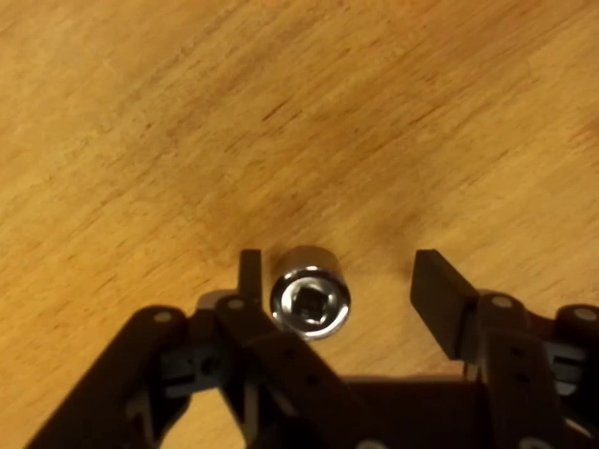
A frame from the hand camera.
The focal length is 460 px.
[request] I'd like to know the distance between the small shiny metal socket near (311,304) and the spot at (571,150). (in mm) Leave out the unit.
[reply] 109
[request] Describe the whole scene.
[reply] The view looks down at a wooden surface with visible grain. A small, shiny, round metal piece with a square hole in its end stands near the left finger of an open gripper. The gripper's dark, jointed parts fill the lower part of the view.
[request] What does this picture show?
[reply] A shiny metal socket with a square hole stands on a wooden surface between the dark fingers of a gripper.
[request] Tell me the distance from the camera to the small shiny metal socket near (311,304). (in mm) Leave out the unit.
[reply] 152
[request] Give me the range from the camera to the spot at (223,405). (in mm) Leave out the unit.
[reply] 191
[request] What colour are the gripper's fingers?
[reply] The gripper's fingers are black.
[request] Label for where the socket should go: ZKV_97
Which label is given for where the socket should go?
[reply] The label given is ZKV_97.
[request] Is the spot at (18,60) less than 350 mm away from where the picture was taken? (Y/N)
[reply] Y
